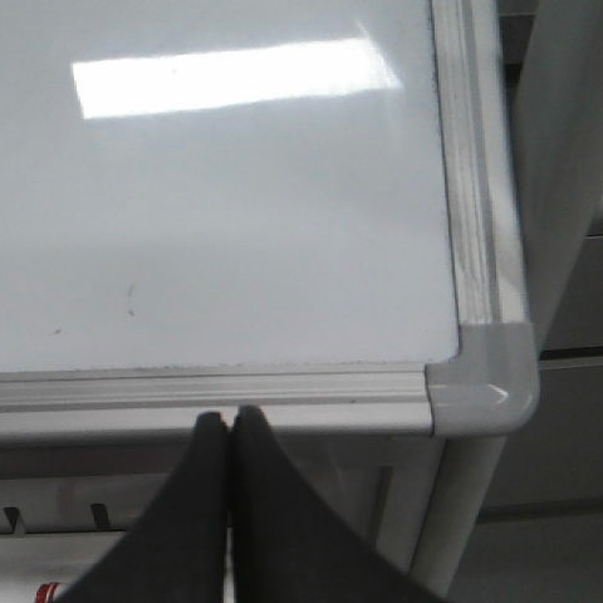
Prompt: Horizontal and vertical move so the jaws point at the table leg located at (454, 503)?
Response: You'd go 96 mm to the right and 108 mm down.

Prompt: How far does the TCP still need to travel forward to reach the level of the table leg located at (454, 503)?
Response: The table leg located at (454, 503): 116 mm.

